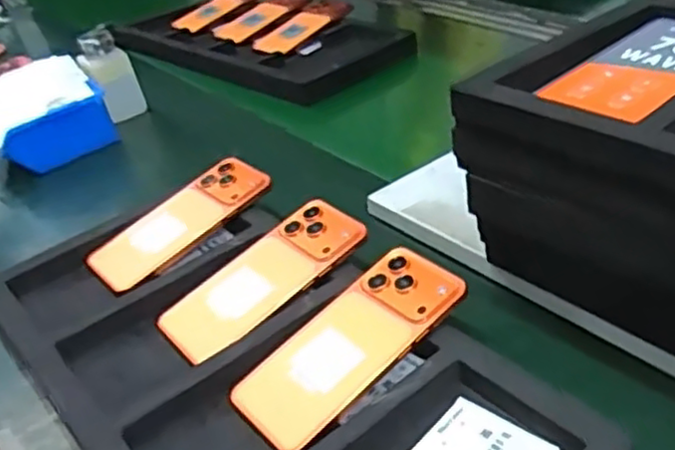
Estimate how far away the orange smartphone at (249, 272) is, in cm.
54.2
